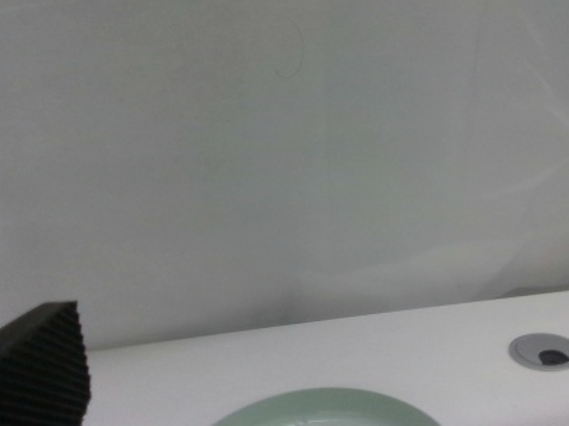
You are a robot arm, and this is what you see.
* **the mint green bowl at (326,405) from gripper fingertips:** 35.9 centimeters
